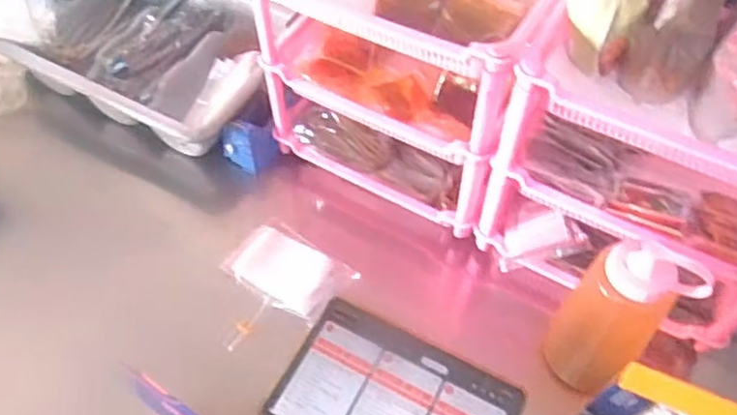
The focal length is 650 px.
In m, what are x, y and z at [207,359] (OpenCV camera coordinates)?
(-0.190, 0.179, 0.773)

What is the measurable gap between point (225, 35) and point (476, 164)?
1.675ft

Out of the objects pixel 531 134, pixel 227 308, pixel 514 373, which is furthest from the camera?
pixel 514 373

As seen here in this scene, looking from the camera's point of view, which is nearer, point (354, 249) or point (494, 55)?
point (494, 55)

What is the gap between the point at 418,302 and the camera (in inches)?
40.02

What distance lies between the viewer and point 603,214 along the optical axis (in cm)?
66.2

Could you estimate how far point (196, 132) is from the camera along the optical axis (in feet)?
2.77

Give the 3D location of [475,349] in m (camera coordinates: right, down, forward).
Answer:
(0.160, 0.212, 0.977)

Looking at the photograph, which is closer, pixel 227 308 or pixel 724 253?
pixel 724 253

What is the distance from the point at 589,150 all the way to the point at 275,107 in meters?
0.40

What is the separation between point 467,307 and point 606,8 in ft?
1.69

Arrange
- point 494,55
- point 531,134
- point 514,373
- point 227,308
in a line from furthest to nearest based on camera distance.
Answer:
point 514,373, point 227,308, point 531,134, point 494,55

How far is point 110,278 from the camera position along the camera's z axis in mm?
855

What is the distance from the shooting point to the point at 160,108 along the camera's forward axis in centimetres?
92.2

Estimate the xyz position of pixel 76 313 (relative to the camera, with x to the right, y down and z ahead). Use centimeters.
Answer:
(-38.2, 13.9, 85.0)

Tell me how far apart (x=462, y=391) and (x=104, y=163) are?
0.60 meters

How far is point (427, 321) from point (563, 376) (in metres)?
0.31

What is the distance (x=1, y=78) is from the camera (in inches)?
36.28

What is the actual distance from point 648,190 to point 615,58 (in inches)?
7.31

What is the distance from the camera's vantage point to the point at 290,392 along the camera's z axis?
0.74m

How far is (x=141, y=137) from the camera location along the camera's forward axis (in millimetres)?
969

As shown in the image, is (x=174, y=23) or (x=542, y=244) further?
(x=174, y=23)

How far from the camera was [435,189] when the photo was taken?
0.84 meters
